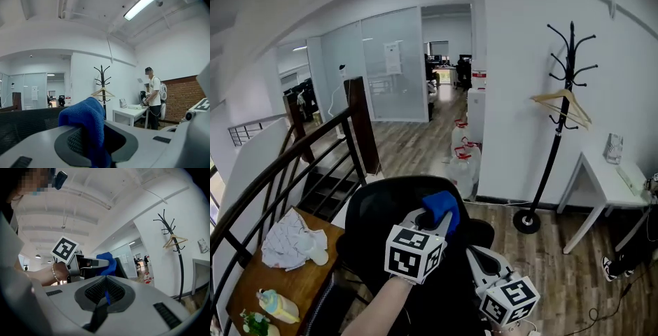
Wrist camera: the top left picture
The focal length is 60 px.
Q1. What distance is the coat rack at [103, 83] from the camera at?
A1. 1.18 m

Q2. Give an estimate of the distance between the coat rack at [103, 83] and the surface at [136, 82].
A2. 1.58 m

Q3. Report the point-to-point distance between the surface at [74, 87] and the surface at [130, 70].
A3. 1.88 m

